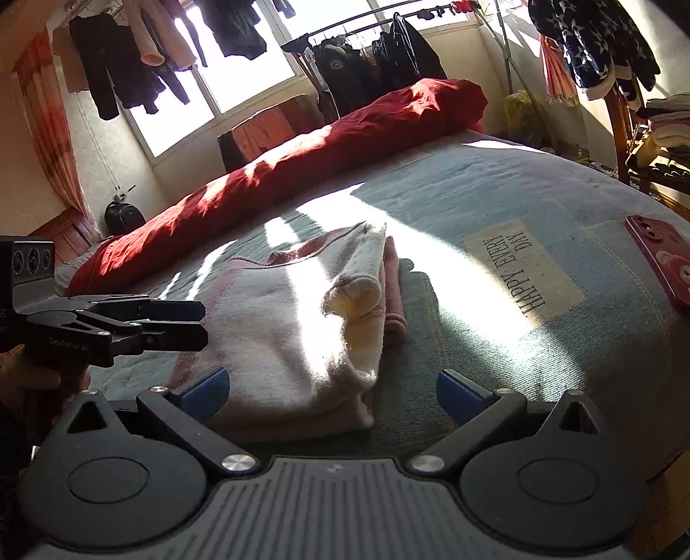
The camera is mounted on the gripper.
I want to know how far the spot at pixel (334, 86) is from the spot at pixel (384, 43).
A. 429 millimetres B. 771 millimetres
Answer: B.
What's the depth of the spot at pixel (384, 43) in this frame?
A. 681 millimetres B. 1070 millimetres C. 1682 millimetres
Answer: C.
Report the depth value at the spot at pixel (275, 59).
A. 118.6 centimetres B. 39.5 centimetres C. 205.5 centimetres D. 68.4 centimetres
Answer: C.
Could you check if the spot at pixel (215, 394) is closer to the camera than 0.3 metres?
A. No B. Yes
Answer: B.
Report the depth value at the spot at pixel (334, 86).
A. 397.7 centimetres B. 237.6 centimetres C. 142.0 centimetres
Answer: C.
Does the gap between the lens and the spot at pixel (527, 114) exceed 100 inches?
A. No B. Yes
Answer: A.
